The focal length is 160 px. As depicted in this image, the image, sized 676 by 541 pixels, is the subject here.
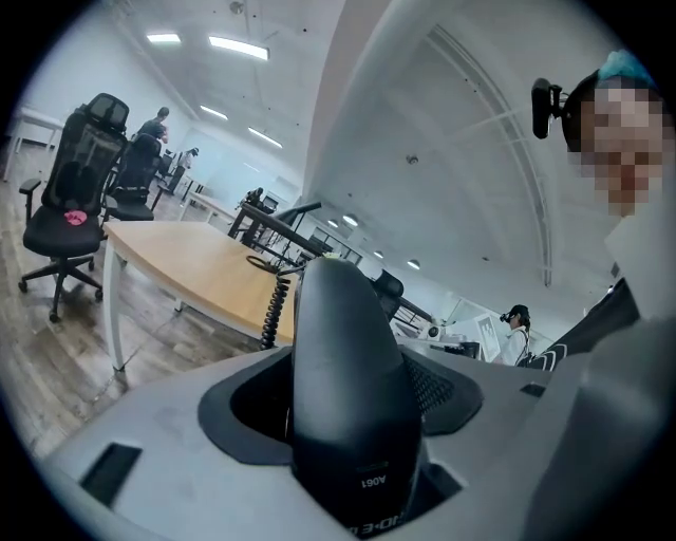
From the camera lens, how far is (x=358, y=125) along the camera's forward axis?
7.694 feet

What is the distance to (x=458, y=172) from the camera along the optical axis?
210.8cm

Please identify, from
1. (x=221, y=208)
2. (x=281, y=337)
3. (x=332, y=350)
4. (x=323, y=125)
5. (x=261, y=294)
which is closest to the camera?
(x=332, y=350)

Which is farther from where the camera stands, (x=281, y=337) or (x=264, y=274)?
(x=264, y=274)

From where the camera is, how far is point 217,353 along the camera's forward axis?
0.933 meters

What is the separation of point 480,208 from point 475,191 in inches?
16.63

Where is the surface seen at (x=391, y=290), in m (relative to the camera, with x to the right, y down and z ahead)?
(0.462, 0.181, 1.401)

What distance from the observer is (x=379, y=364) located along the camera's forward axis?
8.1cm

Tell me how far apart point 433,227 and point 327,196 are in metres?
3.727

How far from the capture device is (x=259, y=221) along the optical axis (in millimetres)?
1203

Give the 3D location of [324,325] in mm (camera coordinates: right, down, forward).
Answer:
(-9, 34, 95)

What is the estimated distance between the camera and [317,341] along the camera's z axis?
3.51 inches

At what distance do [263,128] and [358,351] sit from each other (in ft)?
19.292

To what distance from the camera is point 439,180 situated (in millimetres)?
2503

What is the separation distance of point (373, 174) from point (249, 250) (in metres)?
3.513

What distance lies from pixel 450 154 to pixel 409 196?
148.7cm

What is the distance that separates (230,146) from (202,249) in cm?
607.1

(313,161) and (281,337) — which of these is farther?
(313,161)

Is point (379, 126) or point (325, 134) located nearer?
point (325, 134)

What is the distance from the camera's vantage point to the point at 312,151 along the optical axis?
207.7 cm

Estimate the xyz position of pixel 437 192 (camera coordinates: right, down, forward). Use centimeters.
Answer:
(200.2, -159.1, 279.9)

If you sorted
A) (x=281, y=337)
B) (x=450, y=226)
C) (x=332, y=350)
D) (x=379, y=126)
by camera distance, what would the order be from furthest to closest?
(x=450, y=226) → (x=379, y=126) → (x=281, y=337) → (x=332, y=350)

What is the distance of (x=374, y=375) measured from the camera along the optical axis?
0.076 metres
